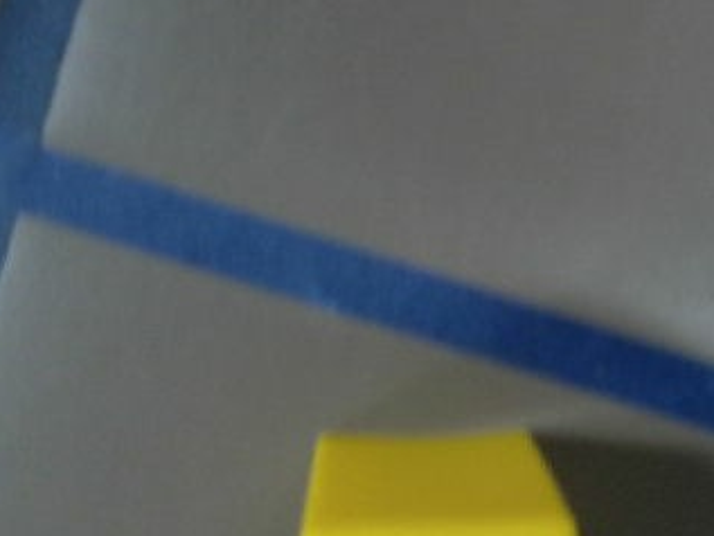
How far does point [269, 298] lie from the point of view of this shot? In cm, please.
15.3 cm
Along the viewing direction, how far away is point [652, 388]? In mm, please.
152 mm
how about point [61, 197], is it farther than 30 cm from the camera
No
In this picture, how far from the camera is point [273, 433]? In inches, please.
6.1 in
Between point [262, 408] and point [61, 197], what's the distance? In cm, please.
4.1 cm
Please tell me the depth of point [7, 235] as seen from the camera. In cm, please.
15.3 cm
